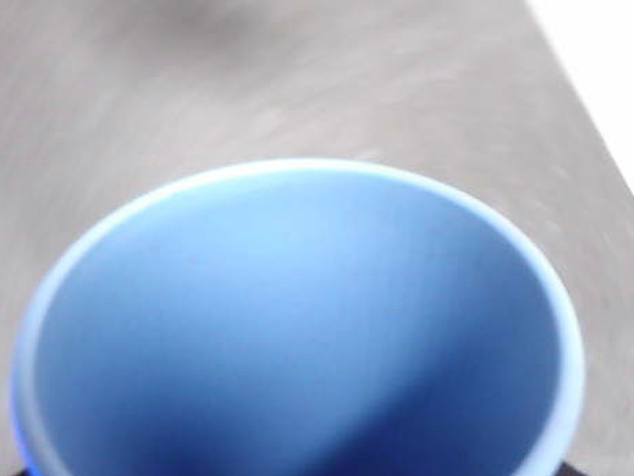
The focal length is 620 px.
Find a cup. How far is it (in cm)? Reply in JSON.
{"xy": [299, 393], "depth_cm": 13.9}
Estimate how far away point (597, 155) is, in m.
0.65
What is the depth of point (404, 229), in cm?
10.8
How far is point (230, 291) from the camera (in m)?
0.12
